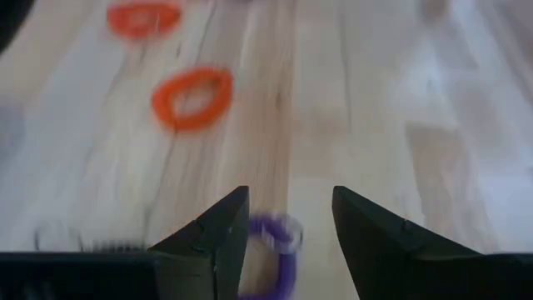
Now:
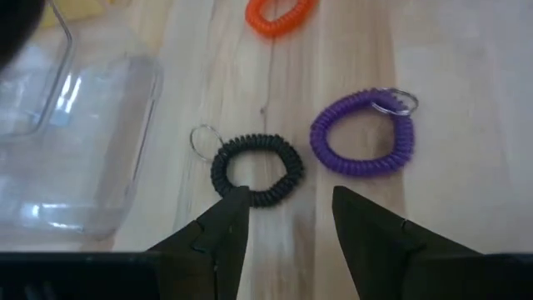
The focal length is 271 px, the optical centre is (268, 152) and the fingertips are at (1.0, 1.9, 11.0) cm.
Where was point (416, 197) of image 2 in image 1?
out of view
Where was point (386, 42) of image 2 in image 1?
[283, 164]
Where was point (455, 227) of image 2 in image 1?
out of view
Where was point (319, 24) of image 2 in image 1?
[226, 129]
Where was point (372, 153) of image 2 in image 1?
[254, 289]
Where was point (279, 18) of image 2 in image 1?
[187, 111]
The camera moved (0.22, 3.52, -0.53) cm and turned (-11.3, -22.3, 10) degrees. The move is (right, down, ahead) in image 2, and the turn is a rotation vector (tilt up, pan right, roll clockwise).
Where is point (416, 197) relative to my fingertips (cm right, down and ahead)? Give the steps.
In image 1: out of view, so can't triangulate
Depth by eye ≈ 13.6 cm
Right of the camera = (x − centre x) × depth / focal length = (416 − 268) × 13.6 / 271 = 7.4 cm
Down from the camera = (y − centre y) × depth / focal length = (197 − 152) × 13.6 / 271 = 2.3 cm
Offset = (right, down, depth) − fingertips = (7.4, 2.3, 13.6) − (1.0, 1.9, 11.0) = (6.4, 0.4, 2.6) cm
Between the fingers? no
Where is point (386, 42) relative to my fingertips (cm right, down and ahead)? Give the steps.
In image 1: (283, 164)
Lens distortion: small
Corrected for the turn = (283, 164) rotated by (11.3, 22.3, -10) degrees = (395, 95)
Shift in y = 95 − 42 = 53 px
Pixels from centre = 95 − 152 = -57 px
Depth = (focal length × move down − pixels from centre × move ahead) / shift = (271 × 3.52 − (-57) × (-0.53)) / 53 = (953.92 − 30.21) / 53 = 923.71 / 53 = 17.4 cm
Right of the camera = (x − centre x) × depth / focal length = (386 − 268) × 17.4 / 271 = 7.6 cm
Down from the camera = (y − centre y) × depth / focal length = (42 − 152) × 17.4 / 271 = -7.1 cm
Offset = (right, down, depth) − fingertips = (7.6, -7.1, 17.4) − (1.0, 1.9, 11.0) = (6.6, -9.0, 6.4) cm
Between the fingers? no
